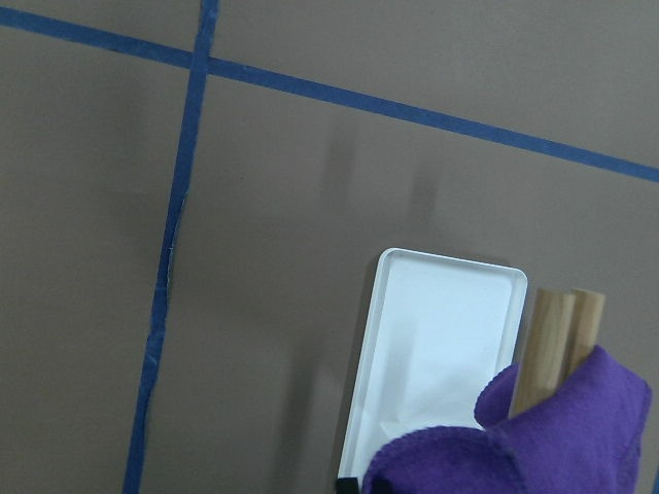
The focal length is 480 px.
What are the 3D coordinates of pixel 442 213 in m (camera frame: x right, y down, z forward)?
(0.076, -0.025, 0.327)

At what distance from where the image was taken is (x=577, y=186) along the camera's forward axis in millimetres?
344

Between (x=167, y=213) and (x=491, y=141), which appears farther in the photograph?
(x=491, y=141)

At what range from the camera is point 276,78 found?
295 millimetres

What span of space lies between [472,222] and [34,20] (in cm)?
29.3

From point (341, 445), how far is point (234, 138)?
216 mm

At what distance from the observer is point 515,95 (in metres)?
0.327

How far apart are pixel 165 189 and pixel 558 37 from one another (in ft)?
0.927

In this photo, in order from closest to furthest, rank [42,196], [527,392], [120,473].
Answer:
[527,392] < [42,196] < [120,473]

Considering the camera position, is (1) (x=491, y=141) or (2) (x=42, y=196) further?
(1) (x=491, y=141)

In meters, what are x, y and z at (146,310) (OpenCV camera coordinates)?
(-0.113, 0.037, 0.296)

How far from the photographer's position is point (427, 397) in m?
0.337

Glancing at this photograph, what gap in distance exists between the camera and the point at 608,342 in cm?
36.4

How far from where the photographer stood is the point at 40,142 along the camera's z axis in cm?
27.4

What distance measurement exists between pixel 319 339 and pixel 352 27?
20.2 cm

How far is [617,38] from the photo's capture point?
33.8cm

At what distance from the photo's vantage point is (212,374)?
0.308 meters

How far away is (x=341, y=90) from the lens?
0.998 feet

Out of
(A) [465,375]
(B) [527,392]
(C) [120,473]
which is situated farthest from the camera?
(A) [465,375]

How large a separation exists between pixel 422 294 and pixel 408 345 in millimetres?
36

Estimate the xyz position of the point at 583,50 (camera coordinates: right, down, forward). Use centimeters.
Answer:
(17.7, -13.9, 33.4)

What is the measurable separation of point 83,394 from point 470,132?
0.300 m

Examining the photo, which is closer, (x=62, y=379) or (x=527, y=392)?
(x=527, y=392)
